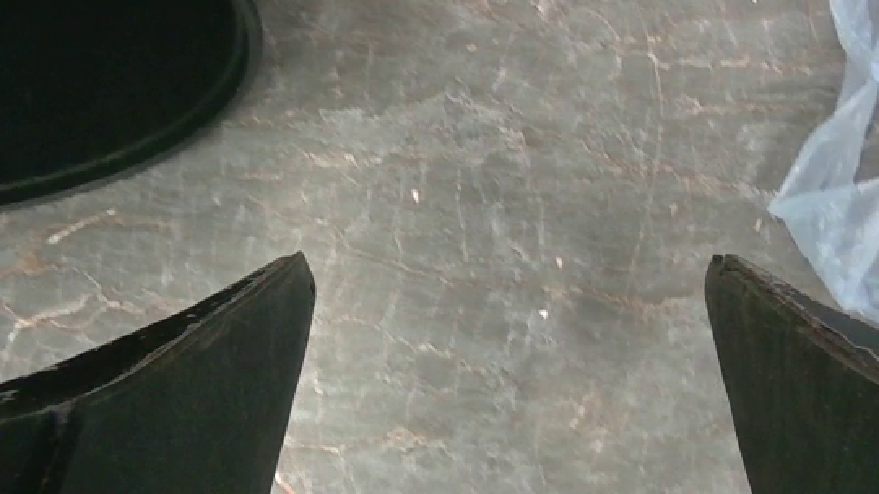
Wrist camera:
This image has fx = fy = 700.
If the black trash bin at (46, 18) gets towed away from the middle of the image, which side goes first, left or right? left
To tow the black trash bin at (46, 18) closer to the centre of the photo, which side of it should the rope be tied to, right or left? right
